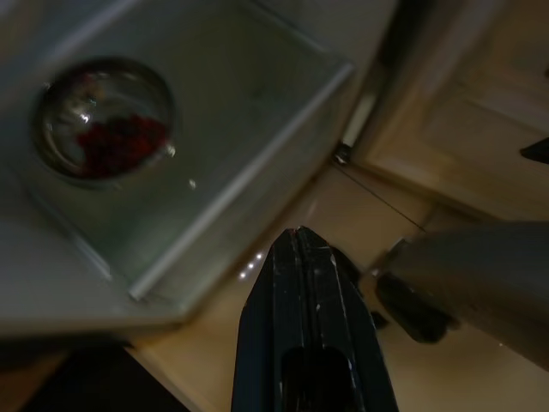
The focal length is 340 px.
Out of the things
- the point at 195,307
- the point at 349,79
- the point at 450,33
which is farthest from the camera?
the point at 195,307

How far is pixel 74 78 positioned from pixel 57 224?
0.195 meters

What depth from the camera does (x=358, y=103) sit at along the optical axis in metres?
0.667

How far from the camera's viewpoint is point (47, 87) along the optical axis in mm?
419

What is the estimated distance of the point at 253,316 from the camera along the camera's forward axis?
0.074 m

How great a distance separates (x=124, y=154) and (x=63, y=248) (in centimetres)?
13.8

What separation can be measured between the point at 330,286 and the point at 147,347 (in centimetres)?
75.5

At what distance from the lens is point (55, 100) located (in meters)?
0.419

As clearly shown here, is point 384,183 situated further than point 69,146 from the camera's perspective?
Yes

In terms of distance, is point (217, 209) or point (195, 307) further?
point (195, 307)

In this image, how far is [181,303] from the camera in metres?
0.624

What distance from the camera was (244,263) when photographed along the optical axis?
0.771 metres

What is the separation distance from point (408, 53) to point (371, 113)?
18.2cm

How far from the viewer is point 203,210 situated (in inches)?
18.60

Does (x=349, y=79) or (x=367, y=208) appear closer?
(x=349, y=79)

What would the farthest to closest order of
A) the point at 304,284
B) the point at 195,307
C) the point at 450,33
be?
1. the point at 195,307
2. the point at 450,33
3. the point at 304,284

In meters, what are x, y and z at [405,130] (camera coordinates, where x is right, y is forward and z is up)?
(0.223, 0.588, 0.129)

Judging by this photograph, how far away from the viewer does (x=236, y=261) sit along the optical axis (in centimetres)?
75.5

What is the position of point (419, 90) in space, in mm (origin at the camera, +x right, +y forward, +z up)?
(206, 491, 166)

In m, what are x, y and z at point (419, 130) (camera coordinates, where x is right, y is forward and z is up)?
(0.240, 0.571, 0.126)

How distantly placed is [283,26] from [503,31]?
1.033 feet

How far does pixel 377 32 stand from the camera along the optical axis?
0.455 m

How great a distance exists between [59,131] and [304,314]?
0.469m
